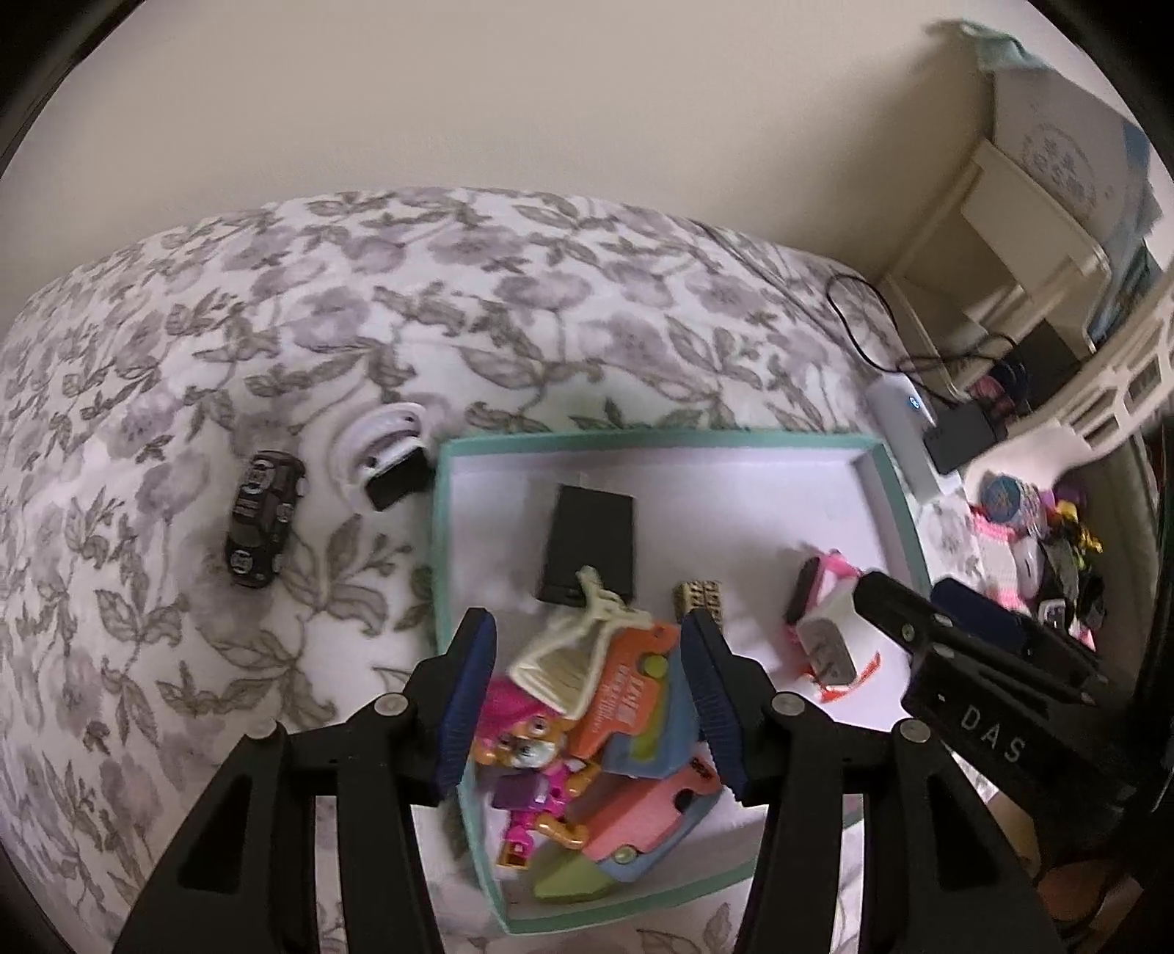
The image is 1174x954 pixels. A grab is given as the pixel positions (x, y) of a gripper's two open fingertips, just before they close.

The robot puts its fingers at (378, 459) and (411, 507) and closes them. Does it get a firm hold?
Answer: Yes

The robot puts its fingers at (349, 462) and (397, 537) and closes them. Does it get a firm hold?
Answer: Yes

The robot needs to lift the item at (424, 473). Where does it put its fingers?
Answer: [[391, 440], [402, 526]]

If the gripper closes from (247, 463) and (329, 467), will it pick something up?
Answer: Yes

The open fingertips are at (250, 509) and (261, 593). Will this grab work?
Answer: No

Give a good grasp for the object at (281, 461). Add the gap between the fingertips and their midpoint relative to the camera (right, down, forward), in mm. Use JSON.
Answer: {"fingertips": [[225, 510], [313, 525]], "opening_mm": 60, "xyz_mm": [-166, 7, 193]}

